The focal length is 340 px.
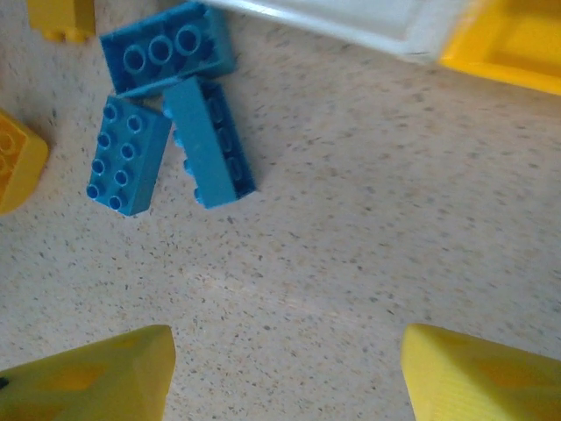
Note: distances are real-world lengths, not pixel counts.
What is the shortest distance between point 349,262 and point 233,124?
103 mm

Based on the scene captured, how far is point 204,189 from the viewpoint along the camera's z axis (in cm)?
17.5

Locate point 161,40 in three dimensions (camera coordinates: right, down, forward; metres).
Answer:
(-0.061, -0.088, 0.172)

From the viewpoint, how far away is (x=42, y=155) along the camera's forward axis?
222 millimetres

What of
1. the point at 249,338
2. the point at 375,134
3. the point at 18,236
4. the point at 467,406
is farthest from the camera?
the point at 18,236

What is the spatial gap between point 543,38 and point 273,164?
5.05 inches

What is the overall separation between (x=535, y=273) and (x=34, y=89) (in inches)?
12.48

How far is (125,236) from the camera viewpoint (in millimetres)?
232

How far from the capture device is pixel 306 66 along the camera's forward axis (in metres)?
0.18

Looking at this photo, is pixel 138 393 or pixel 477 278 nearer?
pixel 138 393

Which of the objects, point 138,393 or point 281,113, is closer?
point 138,393

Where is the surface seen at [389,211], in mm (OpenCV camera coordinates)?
(59, -1, 187)

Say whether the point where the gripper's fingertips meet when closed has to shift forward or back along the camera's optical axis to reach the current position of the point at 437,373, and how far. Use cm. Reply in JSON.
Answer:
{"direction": "back", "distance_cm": 2.0}

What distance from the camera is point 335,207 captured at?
0.636 feet

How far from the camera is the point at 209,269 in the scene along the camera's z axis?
22.3 centimetres

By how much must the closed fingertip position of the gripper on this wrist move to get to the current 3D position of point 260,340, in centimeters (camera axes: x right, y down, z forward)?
(-1.5, 4.9, 13.3)

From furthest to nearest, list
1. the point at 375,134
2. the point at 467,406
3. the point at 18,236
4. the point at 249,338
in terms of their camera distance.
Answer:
the point at 18,236
the point at 249,338
the point at 375,134
the point at 467,406

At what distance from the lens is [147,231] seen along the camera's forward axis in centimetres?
22.7

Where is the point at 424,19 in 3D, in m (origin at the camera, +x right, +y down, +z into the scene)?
(0.054, -0.073, 0.128)

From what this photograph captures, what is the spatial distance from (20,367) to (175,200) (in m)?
0.15

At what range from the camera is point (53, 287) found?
0.847ft

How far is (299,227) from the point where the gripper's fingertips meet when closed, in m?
0.11

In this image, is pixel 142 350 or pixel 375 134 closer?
pixel 142 350

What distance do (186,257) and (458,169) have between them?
16.9 cm

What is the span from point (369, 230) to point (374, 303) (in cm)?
4.5

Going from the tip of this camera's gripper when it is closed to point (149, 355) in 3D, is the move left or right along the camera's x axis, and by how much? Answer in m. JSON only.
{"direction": "left", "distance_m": 0.032}

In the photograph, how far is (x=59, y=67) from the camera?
8.38 inches
